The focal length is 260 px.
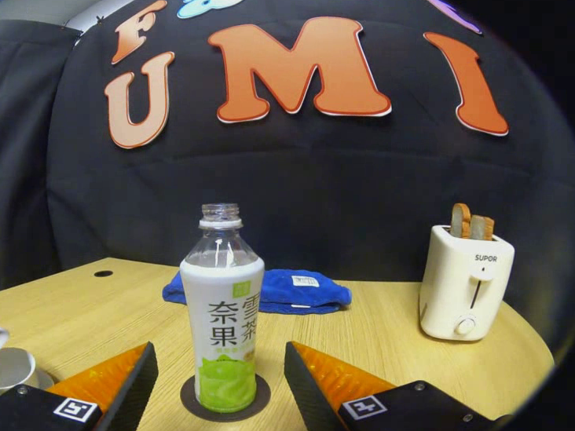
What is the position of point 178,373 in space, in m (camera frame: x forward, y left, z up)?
(0.196, 0.104, -0.192)

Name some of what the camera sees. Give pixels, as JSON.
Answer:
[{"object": "water bottle", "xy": [223, 312]}, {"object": "teacup", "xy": [5, 367]}]

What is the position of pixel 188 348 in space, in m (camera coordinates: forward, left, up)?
(0.244, 0.111, -0.184)

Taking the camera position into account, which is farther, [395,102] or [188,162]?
[188,162]

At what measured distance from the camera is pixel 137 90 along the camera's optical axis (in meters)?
0.479

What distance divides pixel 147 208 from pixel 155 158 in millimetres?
141

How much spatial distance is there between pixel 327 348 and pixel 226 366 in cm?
17.9

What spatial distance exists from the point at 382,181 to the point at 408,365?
1.054 ft

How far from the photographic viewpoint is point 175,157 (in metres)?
0.486

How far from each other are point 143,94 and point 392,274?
0.727 metres

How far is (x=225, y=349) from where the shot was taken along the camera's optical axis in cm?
13.4

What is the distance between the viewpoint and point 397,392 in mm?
70

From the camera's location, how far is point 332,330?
1.028 ft

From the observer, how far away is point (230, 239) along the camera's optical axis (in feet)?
0.475

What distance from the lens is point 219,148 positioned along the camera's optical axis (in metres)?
0.465

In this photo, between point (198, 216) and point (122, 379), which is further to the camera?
point (198, 216)

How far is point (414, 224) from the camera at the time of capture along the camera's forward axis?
1.369 feet

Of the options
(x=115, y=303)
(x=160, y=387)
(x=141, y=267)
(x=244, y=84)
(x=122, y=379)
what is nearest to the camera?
(x=122, y=379)
